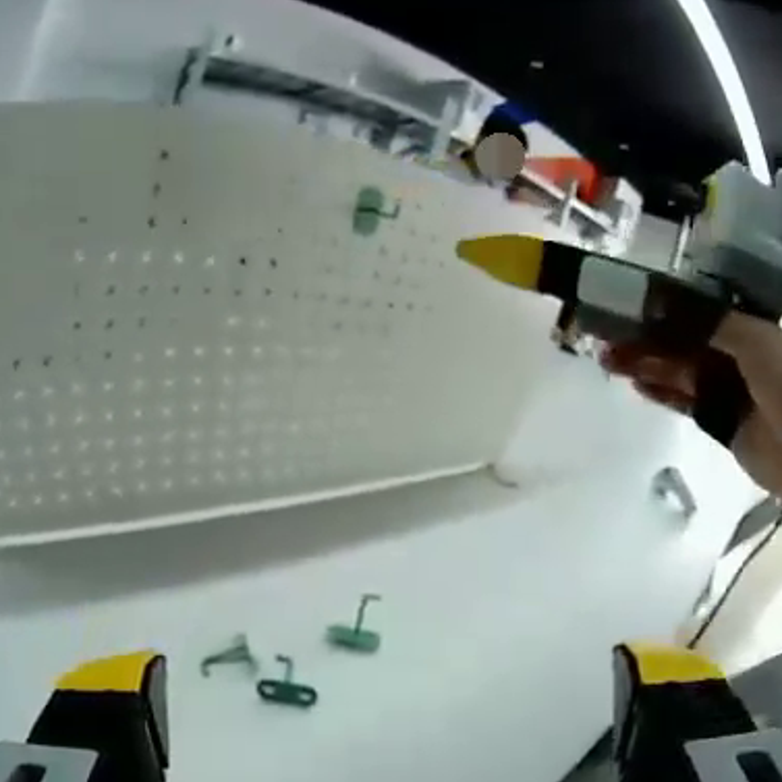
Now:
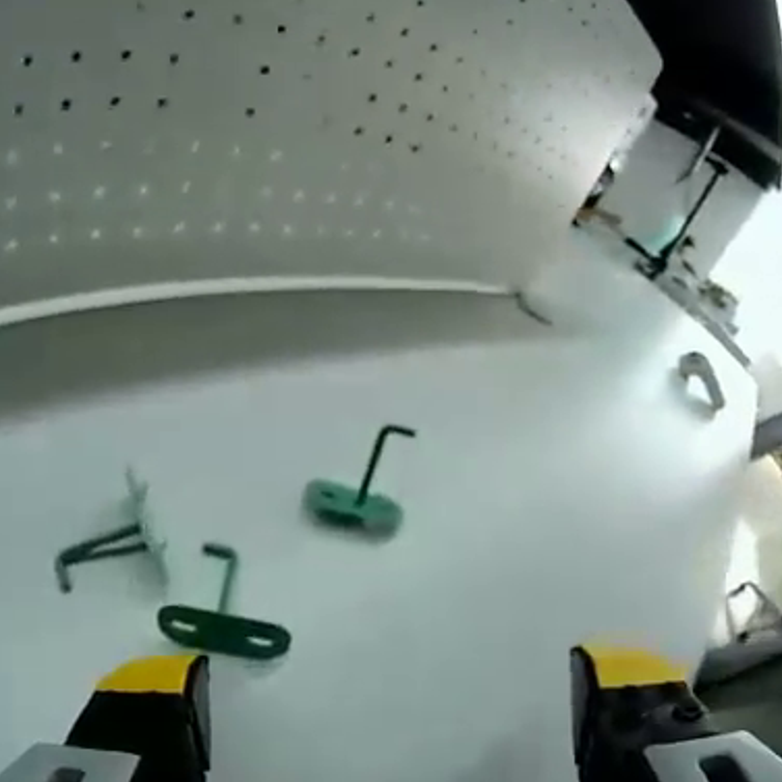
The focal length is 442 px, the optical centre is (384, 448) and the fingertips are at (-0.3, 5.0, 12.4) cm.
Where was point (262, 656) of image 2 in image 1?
[306, 706]
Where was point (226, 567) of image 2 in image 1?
[286, 666]
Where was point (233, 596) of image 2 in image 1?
[291, 679]
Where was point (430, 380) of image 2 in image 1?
[412, 554]
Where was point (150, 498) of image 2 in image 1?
[247, 634]
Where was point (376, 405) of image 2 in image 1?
[371, 577]
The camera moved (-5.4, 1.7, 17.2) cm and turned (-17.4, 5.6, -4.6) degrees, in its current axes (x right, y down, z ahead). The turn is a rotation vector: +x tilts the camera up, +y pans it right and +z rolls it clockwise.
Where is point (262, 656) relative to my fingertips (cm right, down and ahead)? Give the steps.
Match in image 1: (306, 706)
Lens distortion: too large to triangulate
Estimated depth ≈ 13.3 cm
Right of the camera ≈ -4.1 cm
Down from the camera ≈ 7.0 cm
From the fingertips = (right, down, depth) - fingertips = (-4.1, 7.0, 13.3) - (-0.3, 5.0, 12.4) = (-3.8, 2.0, 0.9) cm
Would the fingertips close on that exact spot? no
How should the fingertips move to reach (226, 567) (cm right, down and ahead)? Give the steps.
Match in image 1: (286, 666)
Lens distortion: too large to triangulate
Estimated depth ≈ 15.6 cm
Right of the camera ≈ -6.0 cm
Down from the camera ≈ 4.5 cm
From the fingertips = (right, down, depth) - fingertips = (-6.0, 4.5, 15.6) - (-0.3, 5.0, 12.4) = (-5.7, -0.5, 3.2) cm
Would the fingertips close on that exact spot? no
